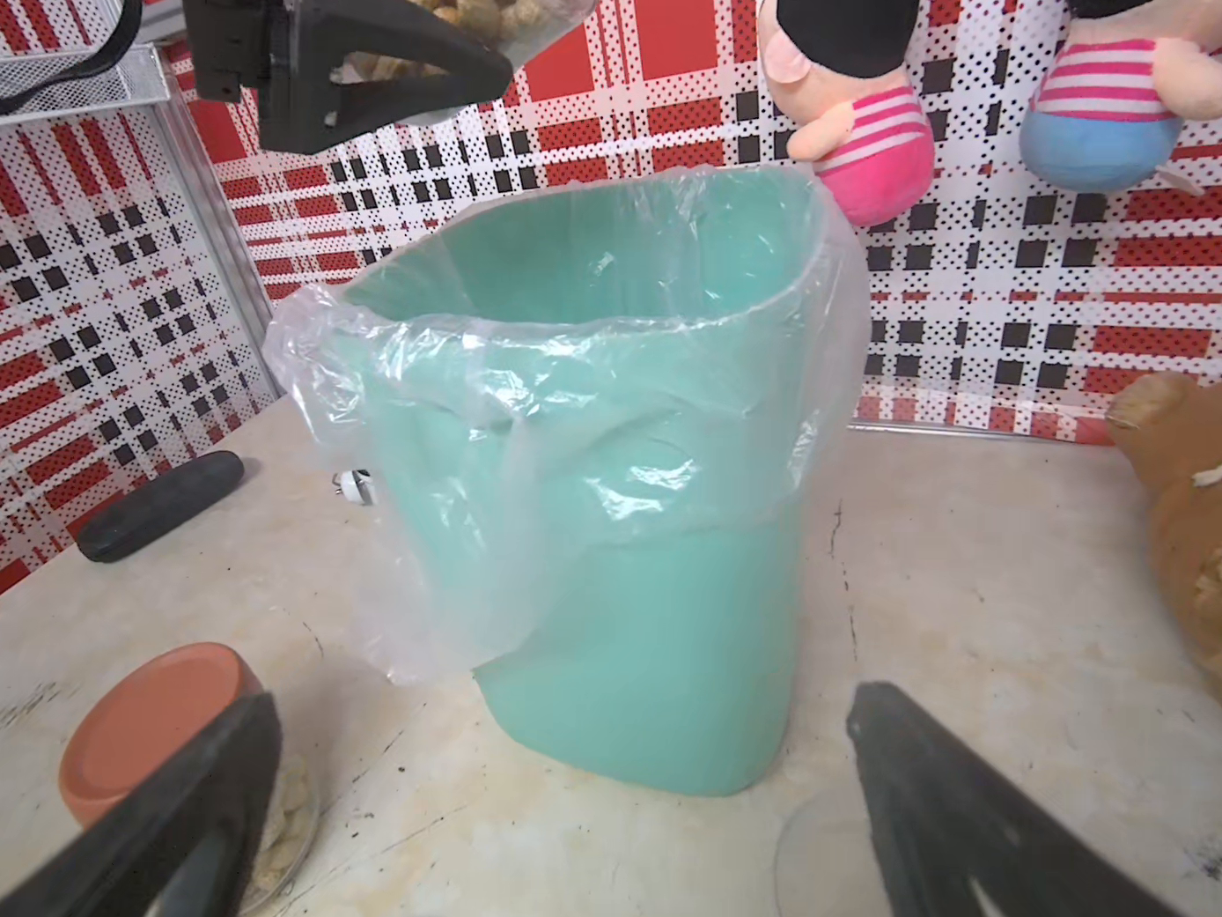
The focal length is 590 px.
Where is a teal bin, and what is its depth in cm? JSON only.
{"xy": [585, 377], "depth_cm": 17.7}
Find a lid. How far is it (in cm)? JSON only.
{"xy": [168, 700], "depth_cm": 28.9}
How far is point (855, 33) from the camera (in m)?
0.38
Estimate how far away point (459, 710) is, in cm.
38.5
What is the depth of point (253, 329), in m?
0.88
